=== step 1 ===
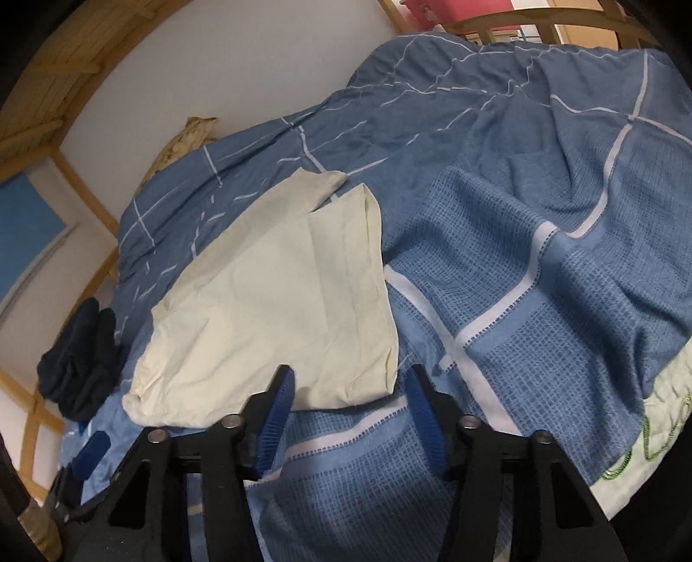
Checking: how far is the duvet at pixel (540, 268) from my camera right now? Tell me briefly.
Approximately 9.1 cm.
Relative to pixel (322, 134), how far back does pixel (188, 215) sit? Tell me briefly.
Around 18.9 cm deeper.
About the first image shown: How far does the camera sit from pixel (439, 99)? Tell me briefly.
Roughly 37.9 cm from the viewpoint.
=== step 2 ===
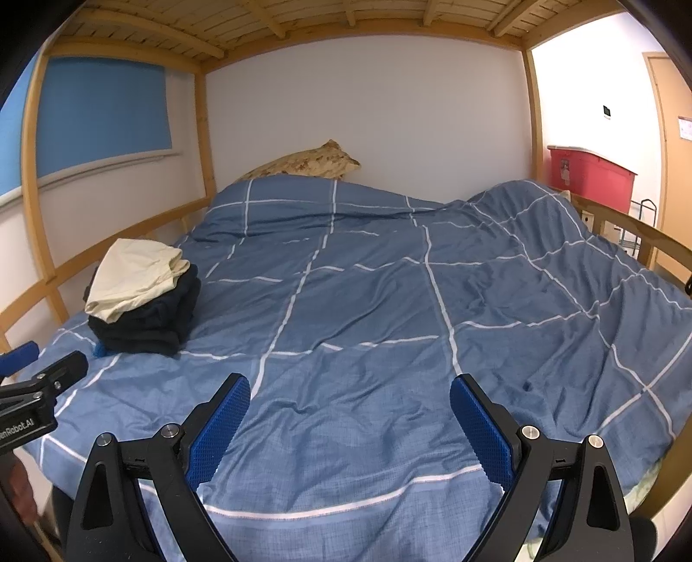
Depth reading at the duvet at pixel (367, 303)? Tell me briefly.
Approximately 54.1 cm.
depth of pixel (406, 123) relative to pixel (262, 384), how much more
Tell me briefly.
75.4 cm farther.
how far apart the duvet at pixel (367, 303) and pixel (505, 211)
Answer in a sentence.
That's roughly 81.1 cm.
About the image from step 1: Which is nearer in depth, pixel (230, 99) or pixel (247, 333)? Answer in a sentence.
Pixel (247, 333) is closest.
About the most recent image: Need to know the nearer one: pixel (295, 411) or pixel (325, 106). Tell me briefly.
Should be pixel (295, 411).
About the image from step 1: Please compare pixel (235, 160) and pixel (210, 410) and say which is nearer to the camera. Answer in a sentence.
The nearer one is pixel (210, 410).
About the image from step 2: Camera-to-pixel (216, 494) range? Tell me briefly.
Looks like 18.3 cm.
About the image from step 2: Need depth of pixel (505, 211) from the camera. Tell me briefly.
Roughly 92.9 cm.
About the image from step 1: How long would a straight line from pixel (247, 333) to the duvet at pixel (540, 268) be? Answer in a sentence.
The distance is about 20.4 cm.
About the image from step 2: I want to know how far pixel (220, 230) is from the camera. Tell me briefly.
94.5 cm.
